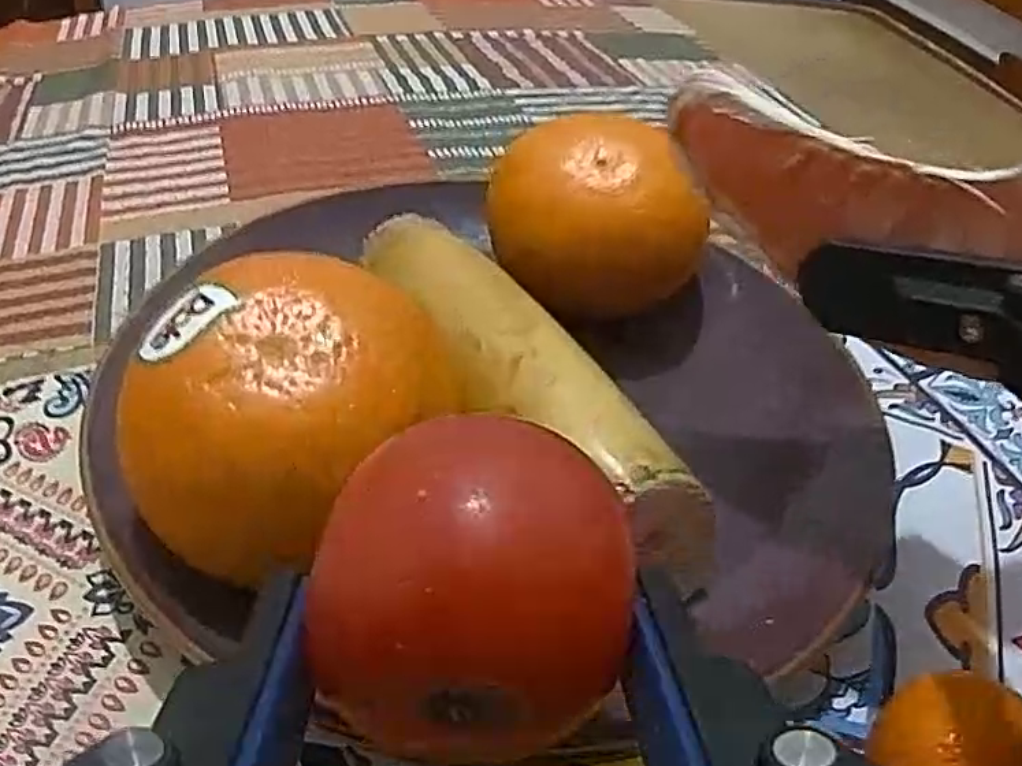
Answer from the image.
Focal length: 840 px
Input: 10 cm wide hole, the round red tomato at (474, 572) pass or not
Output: yes
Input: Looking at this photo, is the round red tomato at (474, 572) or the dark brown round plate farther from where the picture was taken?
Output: the dark brown round plate
